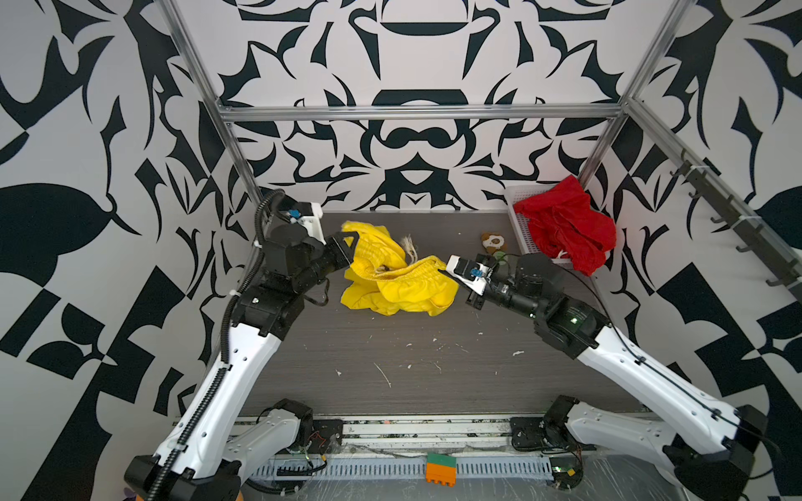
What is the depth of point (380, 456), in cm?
73.0
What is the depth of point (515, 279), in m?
0.552
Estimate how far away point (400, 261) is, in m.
0.755
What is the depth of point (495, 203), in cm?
126.1
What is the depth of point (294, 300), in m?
0.492
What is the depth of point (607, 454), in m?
0.729
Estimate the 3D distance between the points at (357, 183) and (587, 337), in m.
0.919
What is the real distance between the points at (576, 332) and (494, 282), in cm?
15.0
